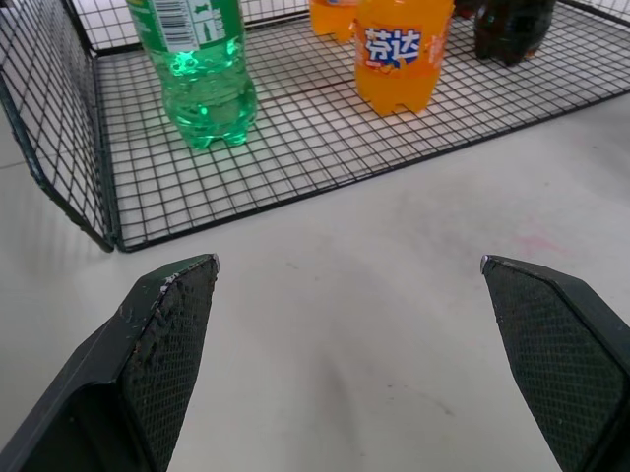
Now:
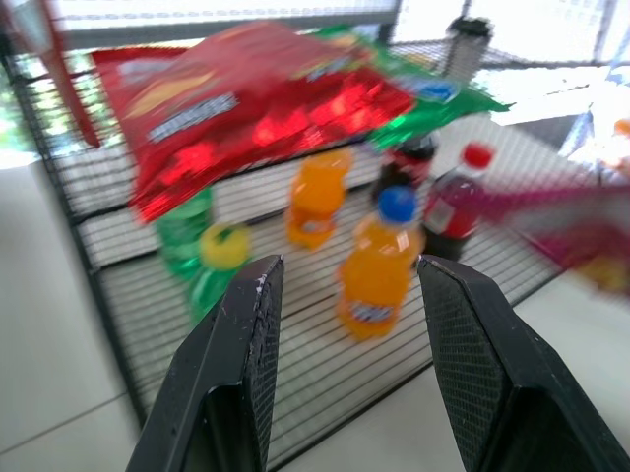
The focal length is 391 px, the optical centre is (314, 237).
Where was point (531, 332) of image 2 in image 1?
on the gripper
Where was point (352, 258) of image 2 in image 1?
out of view
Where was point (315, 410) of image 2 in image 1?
[308, 170]
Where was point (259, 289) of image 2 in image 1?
on the gripper
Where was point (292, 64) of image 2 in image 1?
out of view
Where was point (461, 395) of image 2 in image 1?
on the gripper
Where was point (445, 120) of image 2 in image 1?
out of view
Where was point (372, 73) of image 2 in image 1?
out of view
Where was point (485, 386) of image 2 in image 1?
on the gripper
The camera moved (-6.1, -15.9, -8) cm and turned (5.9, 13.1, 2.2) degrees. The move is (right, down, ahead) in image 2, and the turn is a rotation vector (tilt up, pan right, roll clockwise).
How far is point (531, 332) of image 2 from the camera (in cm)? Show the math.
Match in image 1: it moves with the camera, so can't triangulate
Estimated depth ≈ 6.7 cm
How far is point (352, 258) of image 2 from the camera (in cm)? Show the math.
Match in image 1: out of view, so can't triangulate
Estimated depth ≈ 32.6 cm
